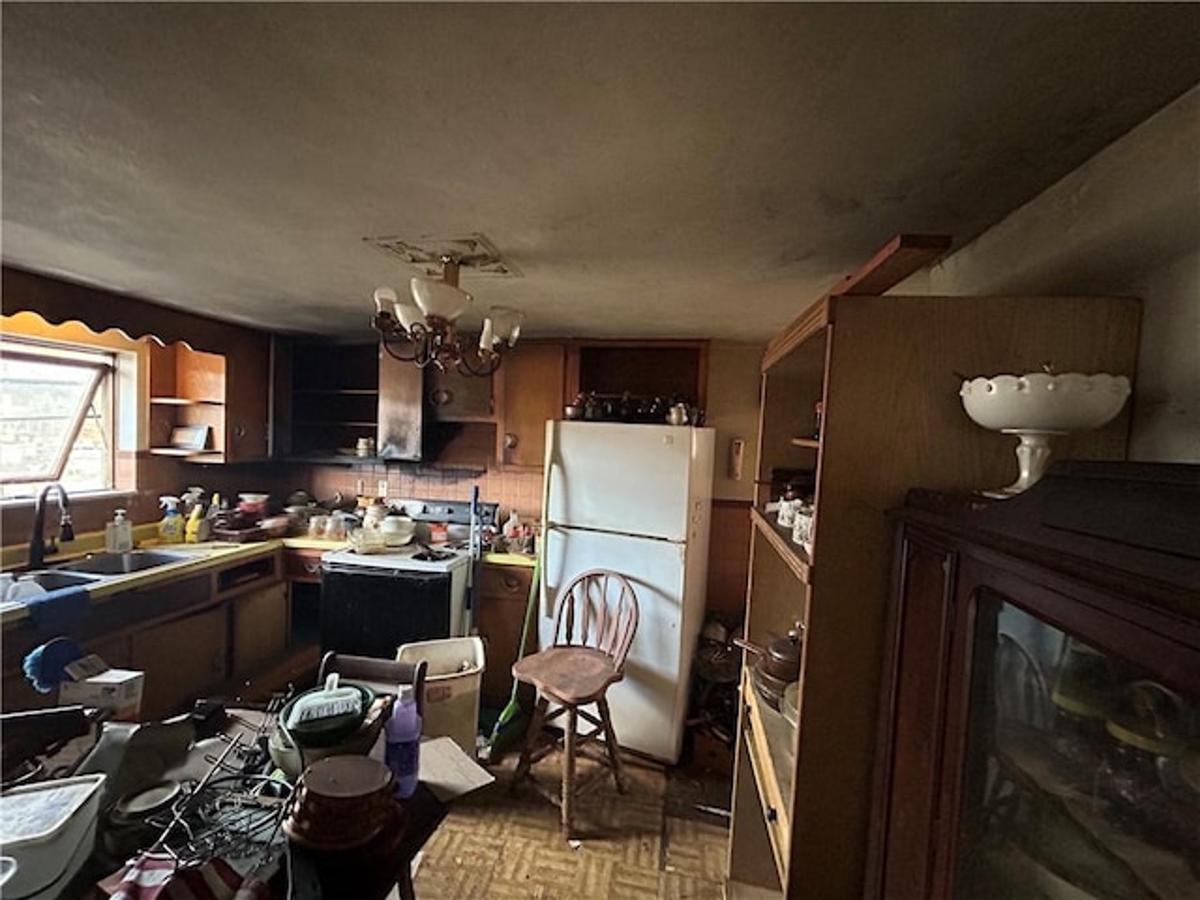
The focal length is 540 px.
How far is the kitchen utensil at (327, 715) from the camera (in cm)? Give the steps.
Endpoints: (288, 734), (370, 693)
Real size ≈ 20.2 cm
Size in pixels = sqrt((370 - 288)^2 + (734 - 693)^2) = 92 px
Depth = focal length * real size / size in pixels = 540 * 20.2 / 92 = 118.6 cm
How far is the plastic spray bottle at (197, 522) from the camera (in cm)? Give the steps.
Endpoints: (198, 502), (197, 543)
Real size ≈ 22.5 cm
Size in pixels = sqrt((198 - 197)^2 + (543 - 502)^2) = 41 px
Depth = focal length * real size / size in pixels = 540 * 22.5 / 41 = 296.3 cm
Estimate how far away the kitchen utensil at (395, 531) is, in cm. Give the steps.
Endpoints: (378, 530), (415, 530)
Real size ≈ 20.6 cm
Size in pixels = 415 - 378 = 37 px
Depth = focal length * real size / size in pixels = 540 * 20.6 / 37 = 300.6 cm
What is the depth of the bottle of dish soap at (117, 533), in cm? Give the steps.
Endpoints: (119, 508), (120, 553)
Real size ≈ 21.7 cm
Size in pixels = sqrt((120 - 119)^2 + (553 - 508)^2) = 45 px
Depth = focal length * real size / size in pixels = 540 * 21.7 / 45 = 260.4 cm
